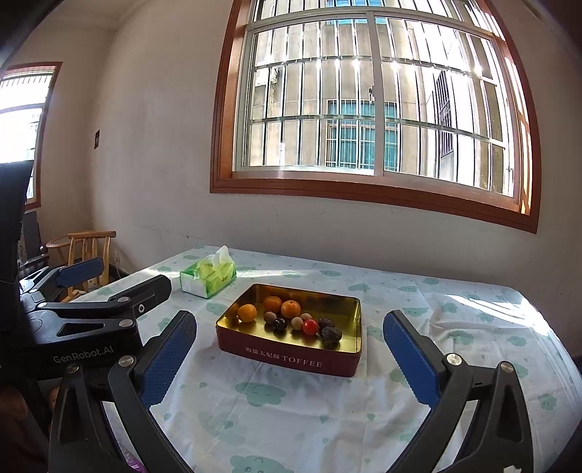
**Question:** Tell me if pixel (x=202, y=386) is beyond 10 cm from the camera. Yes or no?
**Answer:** Yes

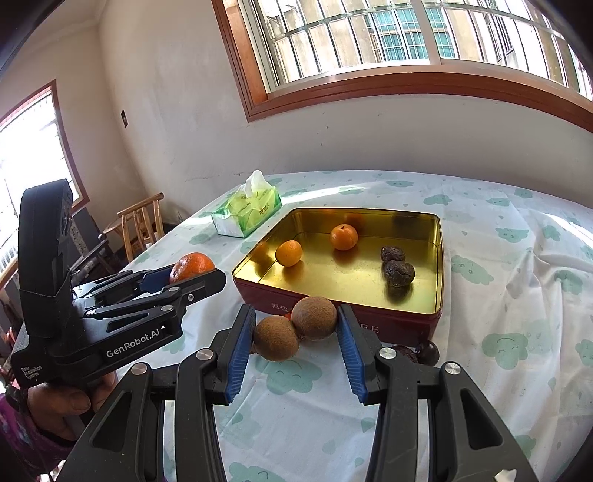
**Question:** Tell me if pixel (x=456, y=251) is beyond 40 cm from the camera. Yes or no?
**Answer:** No

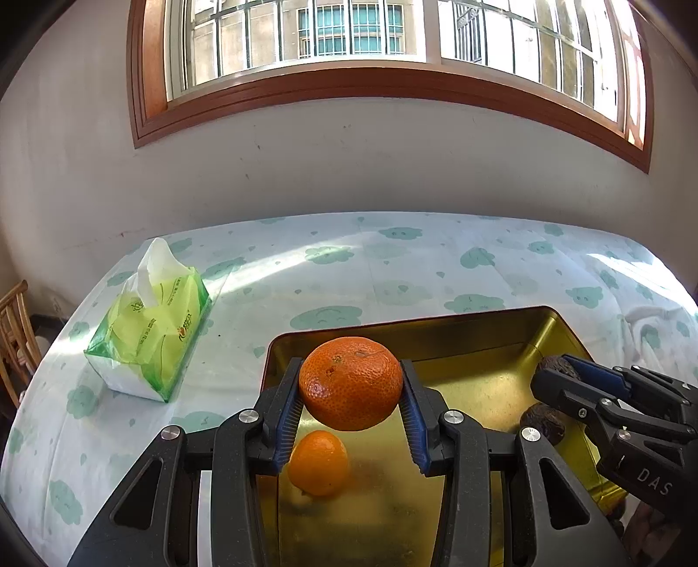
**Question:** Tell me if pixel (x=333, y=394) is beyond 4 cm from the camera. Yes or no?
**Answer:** Yes

